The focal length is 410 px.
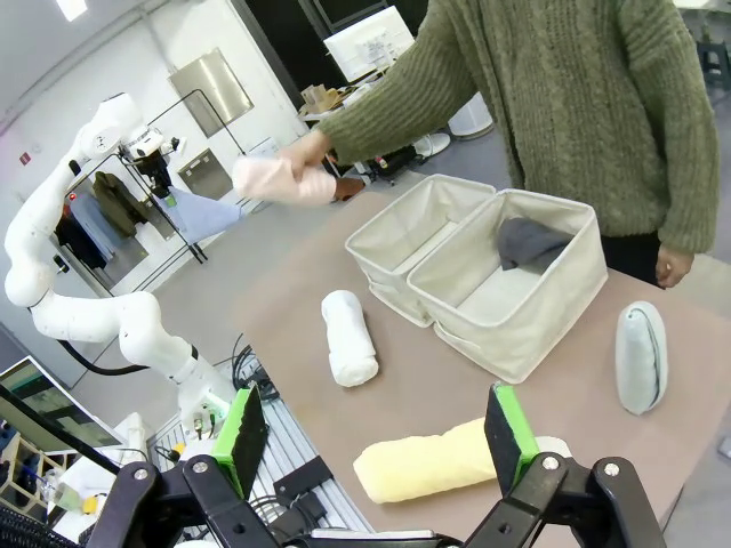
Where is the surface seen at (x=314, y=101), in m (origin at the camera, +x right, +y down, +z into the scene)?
(-0.444, -1.575, 3.333)

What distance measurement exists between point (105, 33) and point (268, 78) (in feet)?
6.211

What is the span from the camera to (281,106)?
427.1cm

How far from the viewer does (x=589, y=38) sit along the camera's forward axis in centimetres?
47.5

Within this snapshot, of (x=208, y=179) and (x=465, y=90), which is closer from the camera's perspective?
(x=465, y=90)

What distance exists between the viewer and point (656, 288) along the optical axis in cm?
58.7

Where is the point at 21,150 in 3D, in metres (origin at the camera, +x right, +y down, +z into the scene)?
(-3.379, -1.307, 2.886)

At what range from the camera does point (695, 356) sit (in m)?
0.471

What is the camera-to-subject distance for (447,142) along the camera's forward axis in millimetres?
3407

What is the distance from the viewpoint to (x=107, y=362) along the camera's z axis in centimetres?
357.5

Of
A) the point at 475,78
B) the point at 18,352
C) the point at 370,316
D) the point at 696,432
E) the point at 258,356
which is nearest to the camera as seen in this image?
the point at 696,432

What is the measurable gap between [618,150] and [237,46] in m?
4.368

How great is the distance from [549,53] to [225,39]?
4.264 meters

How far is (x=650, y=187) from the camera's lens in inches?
22.15

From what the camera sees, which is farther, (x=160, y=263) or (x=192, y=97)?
(x=160, y=263)

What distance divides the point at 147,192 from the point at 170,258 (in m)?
0.754

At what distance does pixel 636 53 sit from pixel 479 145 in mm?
2908

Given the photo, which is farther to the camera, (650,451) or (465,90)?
(465,90)

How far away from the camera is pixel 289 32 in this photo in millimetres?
3880

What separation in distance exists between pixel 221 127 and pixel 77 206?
5.608ft

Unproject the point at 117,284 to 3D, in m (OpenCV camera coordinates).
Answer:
(-2.637, 0.013, 3.857)

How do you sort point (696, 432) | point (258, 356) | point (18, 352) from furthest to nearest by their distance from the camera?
1. point (18, 352)
2. point (258, 356)
3. point (696, 432)

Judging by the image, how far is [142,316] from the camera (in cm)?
88.3
